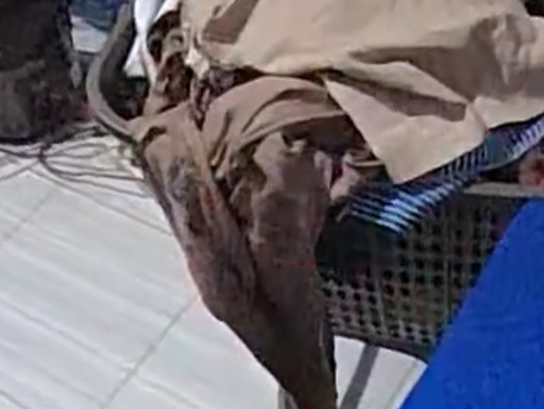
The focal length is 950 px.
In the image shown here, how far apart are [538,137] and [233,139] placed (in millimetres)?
254

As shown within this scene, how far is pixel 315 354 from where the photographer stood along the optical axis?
3.005ft

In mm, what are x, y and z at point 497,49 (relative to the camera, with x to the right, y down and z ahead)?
(180, -123, 747)

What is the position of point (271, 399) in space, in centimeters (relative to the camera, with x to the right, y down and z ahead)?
(0.0, 31.3, 155.1)

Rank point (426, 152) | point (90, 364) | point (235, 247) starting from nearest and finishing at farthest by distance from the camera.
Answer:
1. point (426, 152)
2. point (235, 247)
3. point (90, 364)

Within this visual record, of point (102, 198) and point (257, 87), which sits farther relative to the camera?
point (102, 198)

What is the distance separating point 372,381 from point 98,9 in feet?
3.687

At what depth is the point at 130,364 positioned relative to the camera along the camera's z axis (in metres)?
1.650

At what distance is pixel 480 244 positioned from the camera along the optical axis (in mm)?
838

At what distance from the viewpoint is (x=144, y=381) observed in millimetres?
1595

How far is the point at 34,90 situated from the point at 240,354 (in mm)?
747

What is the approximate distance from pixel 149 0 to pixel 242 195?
0.239 metres

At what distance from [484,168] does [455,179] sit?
2.5 centimetres

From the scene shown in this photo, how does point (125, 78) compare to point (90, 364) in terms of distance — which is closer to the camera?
point (125, 78)

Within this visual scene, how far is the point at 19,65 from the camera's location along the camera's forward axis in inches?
76.83

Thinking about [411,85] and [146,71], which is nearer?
[411,85]

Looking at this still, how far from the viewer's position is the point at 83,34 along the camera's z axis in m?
2.234

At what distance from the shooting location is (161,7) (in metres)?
0.961

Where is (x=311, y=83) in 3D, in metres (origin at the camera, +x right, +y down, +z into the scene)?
(0.033, -0.101, 0.791)

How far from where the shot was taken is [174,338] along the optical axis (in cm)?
162.8

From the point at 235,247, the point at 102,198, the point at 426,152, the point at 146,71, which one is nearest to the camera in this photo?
the point at 426,152

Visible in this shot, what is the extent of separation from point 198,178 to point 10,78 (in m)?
1.264

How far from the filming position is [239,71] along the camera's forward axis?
2.839ft
